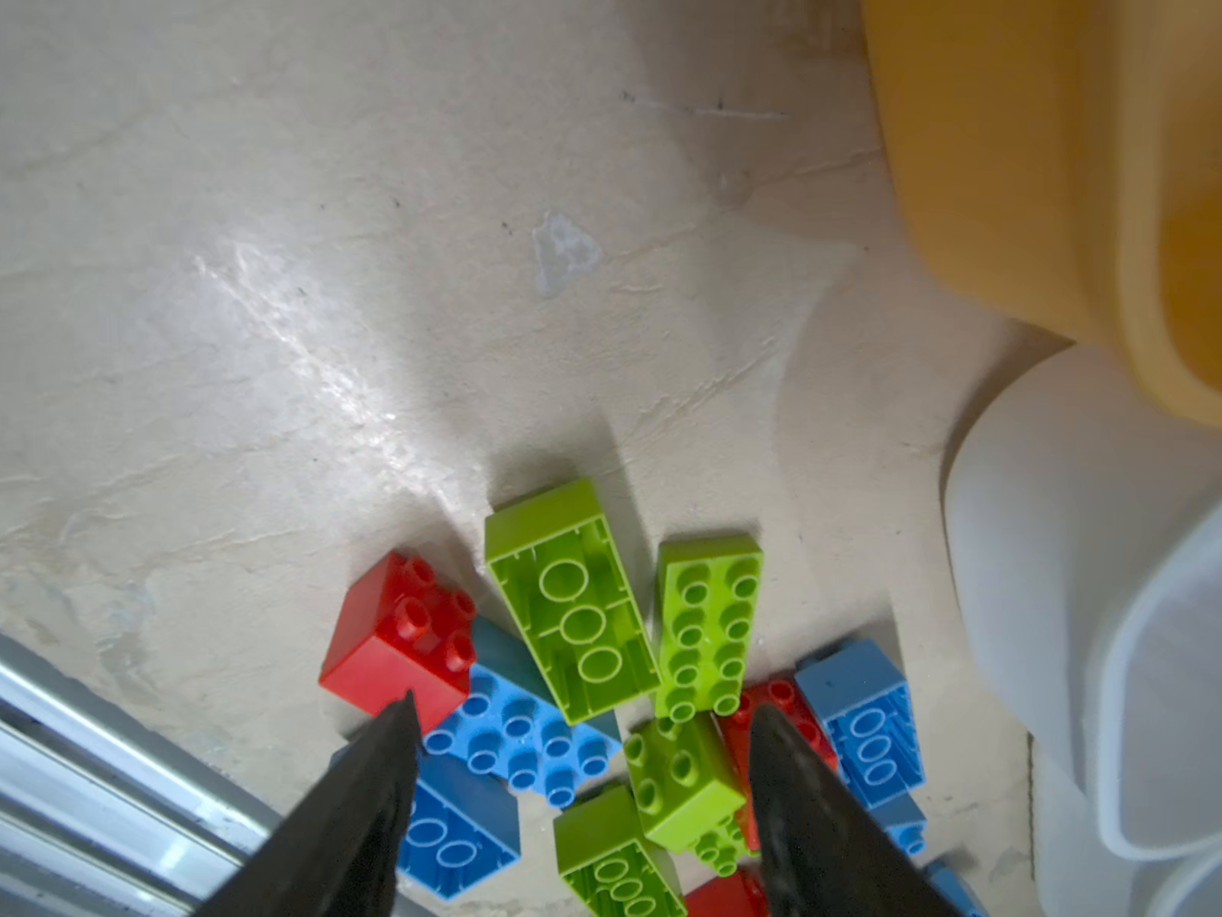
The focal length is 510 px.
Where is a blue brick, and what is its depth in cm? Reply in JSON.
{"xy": [521, 734], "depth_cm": 15.3}
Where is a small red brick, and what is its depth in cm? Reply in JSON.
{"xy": [399, 635], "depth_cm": 12.6}
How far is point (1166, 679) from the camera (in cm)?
19.5
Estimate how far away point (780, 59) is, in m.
0.114
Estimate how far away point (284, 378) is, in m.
0.123
